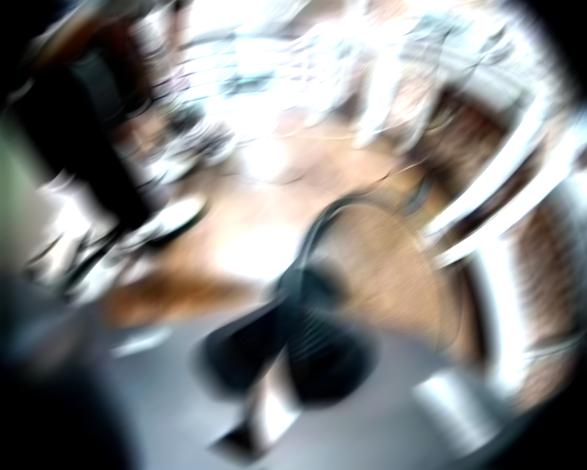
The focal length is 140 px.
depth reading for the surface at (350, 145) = 29.7 in
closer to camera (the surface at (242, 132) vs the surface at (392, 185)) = the surface at (392, 185)
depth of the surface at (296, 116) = 39.0 in
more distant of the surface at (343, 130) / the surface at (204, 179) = the surface at (343, 130)
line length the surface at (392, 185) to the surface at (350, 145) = 15.2 in
